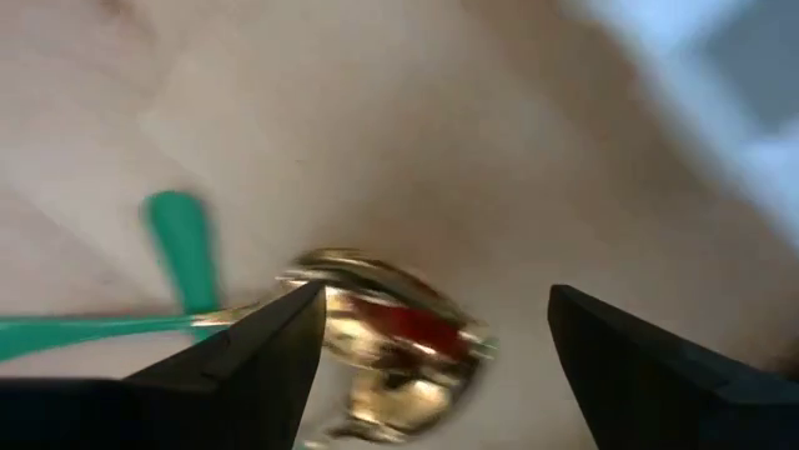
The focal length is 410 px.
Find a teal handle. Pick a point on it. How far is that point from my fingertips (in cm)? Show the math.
Where the fingertips would meet: at (441, 297), depth ~ 10.9 cm
Teal handle: at (176, 210), depth ~ 13.5 cm
Ahead = object depth - fingertip depth = 13.5 - 10.9 = 2.6 cm
Right of the fingertips ~ -8.6 cm
Down from the fingertips ~ -2.4 cm
Distance = sqrt(ahead**2 + right**2 + down**2) = sqrt(2.6**2 + (-8.6)**2 + (-2.4)**2) = 9.3 cm
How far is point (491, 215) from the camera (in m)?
0.122
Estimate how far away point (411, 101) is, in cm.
11.6
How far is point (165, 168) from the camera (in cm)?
13.2
